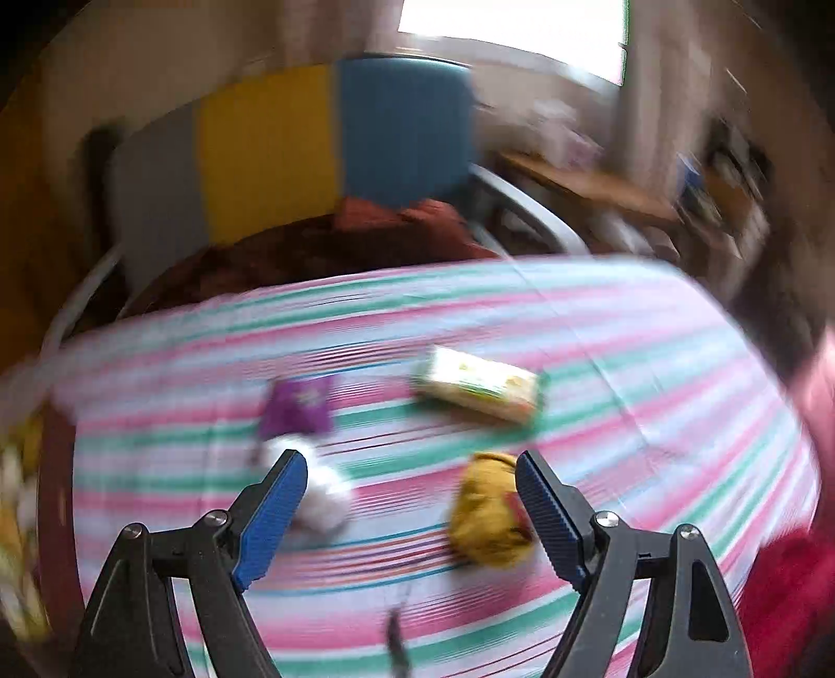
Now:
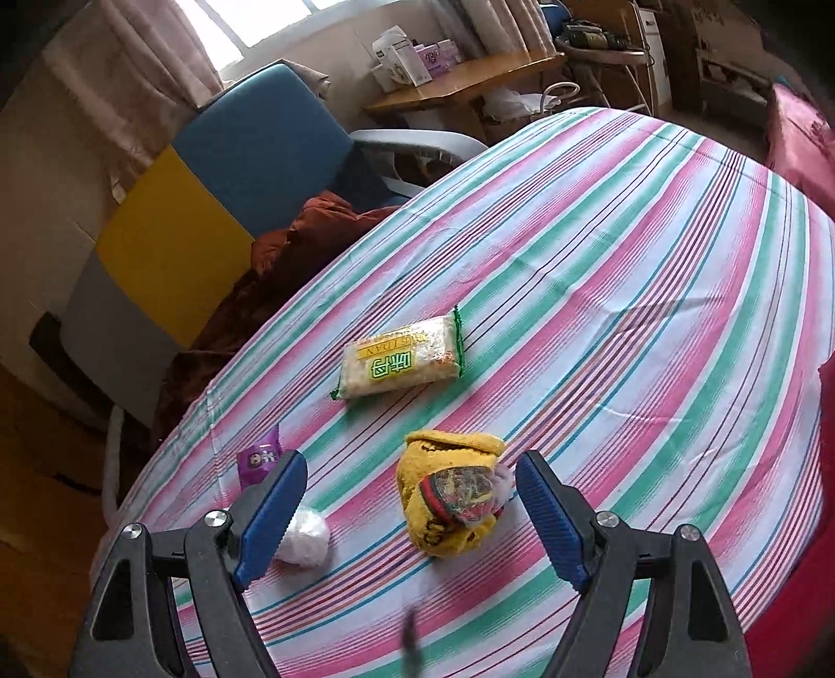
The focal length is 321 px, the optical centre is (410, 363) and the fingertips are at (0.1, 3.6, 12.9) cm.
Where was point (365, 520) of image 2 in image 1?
[396, 507]
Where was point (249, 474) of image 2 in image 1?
[285, 405]
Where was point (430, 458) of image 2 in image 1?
[509, 479]
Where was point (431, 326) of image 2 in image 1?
[525, 376]
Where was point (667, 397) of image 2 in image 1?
[660, 513]
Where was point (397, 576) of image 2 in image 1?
[410, 572]
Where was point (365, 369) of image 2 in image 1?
[454, 377]
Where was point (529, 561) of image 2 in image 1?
[540, 592]
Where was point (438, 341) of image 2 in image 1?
[526, 391]
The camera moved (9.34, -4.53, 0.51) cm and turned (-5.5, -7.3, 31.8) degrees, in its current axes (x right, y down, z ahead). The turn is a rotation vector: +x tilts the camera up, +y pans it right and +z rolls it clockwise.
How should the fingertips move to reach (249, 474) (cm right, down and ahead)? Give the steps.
Match in image 1: (285, 405)
Lens distortion: too large to triangulate
Depth by eye ≈ 22.7 cm
Right of the camera ≈ -13.1 cm
Down from the camera ≈ 9.1 cm
From the fingertips = (right, down, depth) - fingertips = (-13.1, 9.1, 22.7) - (0.1, 3.6, 12.9) = (-13.2, 5.5, 9.8) cm
Is that point where the fingertips would close? no
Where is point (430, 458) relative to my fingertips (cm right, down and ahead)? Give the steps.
Match in image 1: (509, 479)
Lens distortion: too large to triangulate
Depth by eye ≈ 16.3 cm
Right of the camera ≈ 1.1 cm
Down from the camera ≈ 5.0 cm
From the fingertips = (right, down, depth) - fingertips = (1.1, 5.0, 16.3) - (0.1, 3.6, 12.9) = (1.0, 1.4, 3.4) cm
Is that point where the fingertips would close? no
